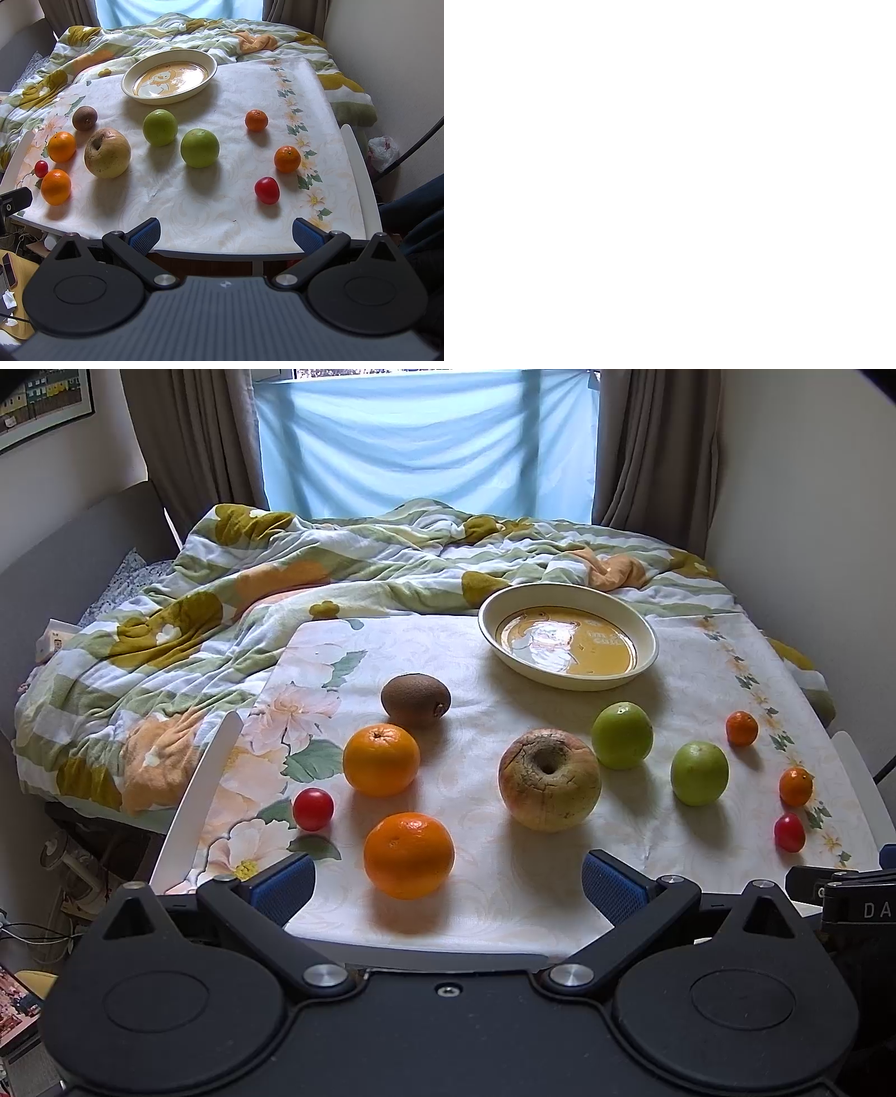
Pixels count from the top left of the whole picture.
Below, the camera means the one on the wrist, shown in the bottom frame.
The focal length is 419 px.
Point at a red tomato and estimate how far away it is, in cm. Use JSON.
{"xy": [313, 809], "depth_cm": 29.1}
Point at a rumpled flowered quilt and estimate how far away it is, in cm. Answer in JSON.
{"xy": [279, 582], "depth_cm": 87.7}
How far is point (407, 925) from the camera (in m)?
0.254
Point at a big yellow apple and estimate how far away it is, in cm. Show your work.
Location: (550, 779)
Endpoints: (550, 729), (550, 833)
Apparent span = 833 − 729 = 104 px
Physical span ≈ 6.9 cm
Depth = focal length × physical span ÷ apparent span = 419 × 6.9 ÷ 104 = 27.8 cm
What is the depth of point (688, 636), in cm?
47.0
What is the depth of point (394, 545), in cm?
97.1
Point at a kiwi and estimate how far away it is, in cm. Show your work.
Location: (416, 700)
Endpoints: (387, 714), (445, 685)
Apparent span = √((445 − 387)² + (714 − 685)²) = 65 px
Physical span ≈ 5.5 cm
Depth = focal length × physical span ÷ apparent span = 419 × 5.5 ÷ 65 = 35.5 cm
